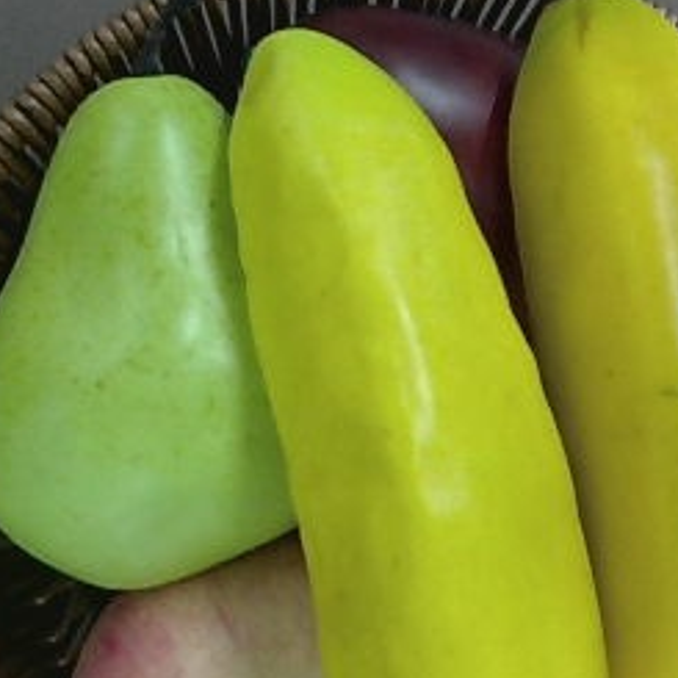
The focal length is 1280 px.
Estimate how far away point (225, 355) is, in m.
0.211
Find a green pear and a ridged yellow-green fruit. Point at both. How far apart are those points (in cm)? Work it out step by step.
Green pear: pixel (117, 427), depth ≈ 21.0 cm
Ridged yellow-green fruit: pixel (665, 297), depth ≈ 19.3 cm
Gap across the image ≈ 8.7 cm
Depth gap = 21.0 - 19.3 = 1.7 cm
Distance = sqrt(gap across the image^2 + depth gap^2) = sqrt(8.7^2 + 1.7^2) = 8.9 cm
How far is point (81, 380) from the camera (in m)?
0.212
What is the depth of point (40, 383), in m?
0.214
